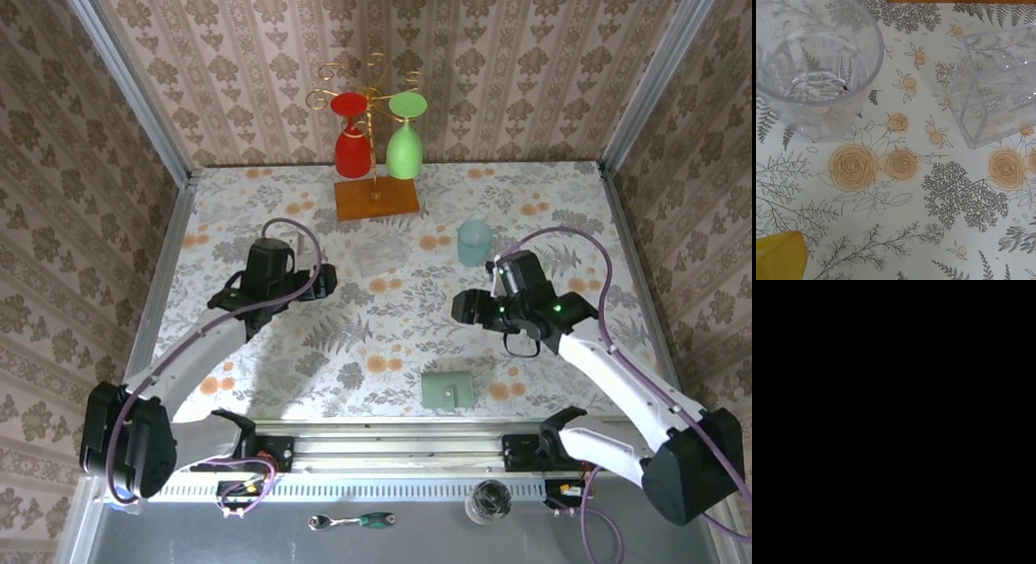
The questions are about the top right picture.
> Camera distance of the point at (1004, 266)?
9.0 inches
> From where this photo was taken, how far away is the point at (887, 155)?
9.5 inches
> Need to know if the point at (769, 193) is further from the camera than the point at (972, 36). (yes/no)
no
